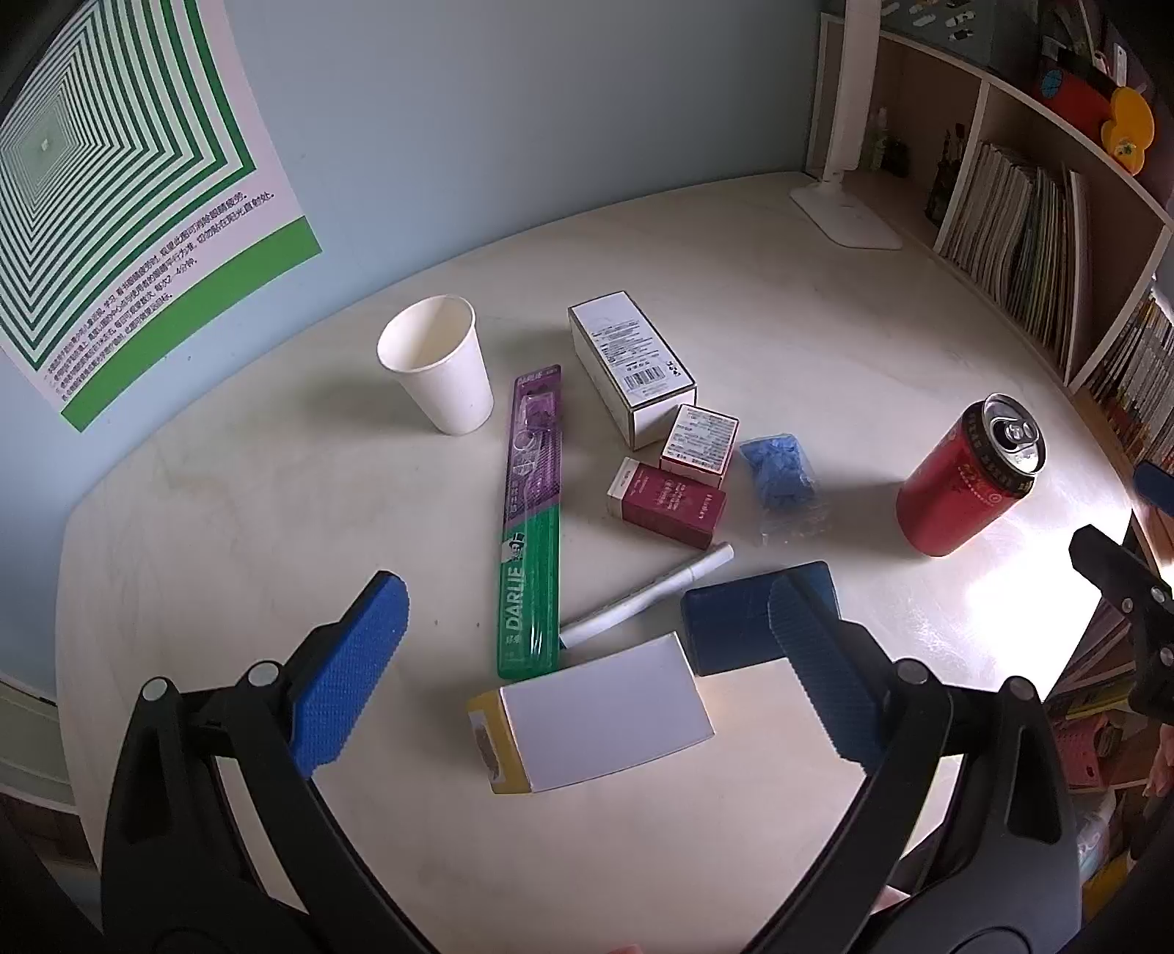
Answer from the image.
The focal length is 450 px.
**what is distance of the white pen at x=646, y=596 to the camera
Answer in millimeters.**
238

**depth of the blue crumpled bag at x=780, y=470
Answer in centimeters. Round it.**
26

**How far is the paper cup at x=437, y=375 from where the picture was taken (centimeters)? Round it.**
26

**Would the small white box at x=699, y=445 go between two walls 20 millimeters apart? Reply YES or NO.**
NO

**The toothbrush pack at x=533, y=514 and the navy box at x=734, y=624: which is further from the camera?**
toothbrush pack

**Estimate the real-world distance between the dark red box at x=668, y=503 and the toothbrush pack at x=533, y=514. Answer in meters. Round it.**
0.08

